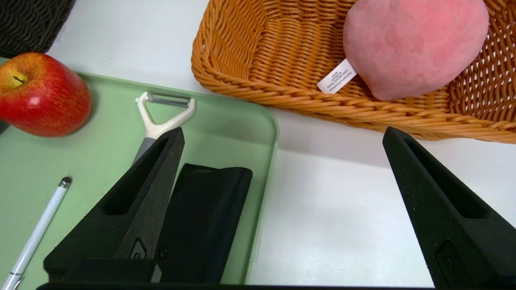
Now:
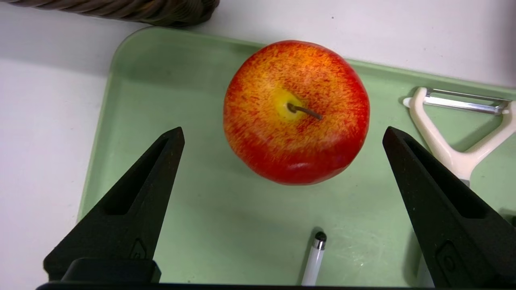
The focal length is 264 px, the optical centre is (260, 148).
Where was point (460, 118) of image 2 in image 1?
[170, 109]
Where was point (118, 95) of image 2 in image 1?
out of view
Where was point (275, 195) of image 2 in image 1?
[46, 155]
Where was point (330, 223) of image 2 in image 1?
[78, 173]
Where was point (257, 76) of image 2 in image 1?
[4, 65]
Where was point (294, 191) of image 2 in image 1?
[60, 153]
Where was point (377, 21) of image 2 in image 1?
[135, 59]
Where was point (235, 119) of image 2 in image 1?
out of view
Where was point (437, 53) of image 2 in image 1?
[164, 76]
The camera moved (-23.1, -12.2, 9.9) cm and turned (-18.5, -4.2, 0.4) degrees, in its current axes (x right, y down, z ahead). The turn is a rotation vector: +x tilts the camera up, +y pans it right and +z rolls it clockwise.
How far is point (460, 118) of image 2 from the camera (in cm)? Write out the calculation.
Match in image 1: (170, 109)
Lens distortion: small
Without the rotation = (170, 109) rotated by (18.5, 4.2, -0.4) degrees = (182, 17)
Parallax in x = 182 - 460 = -278 px
Pixels from centre = 182 - 260 = -78 px
Depth = (focal length * move right - pixels from centre * move ahead) / parallax = (264 * (-23.1) - (-78) * 9.9) / (-278) = (-6098.4 - (-772.2)) / (-278) = -5326.2 / (-278) = 19.2 cm
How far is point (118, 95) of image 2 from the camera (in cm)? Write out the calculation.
Match in image 1: out of view, so can't triangulate
Depth by eye ~ 21.3 cm
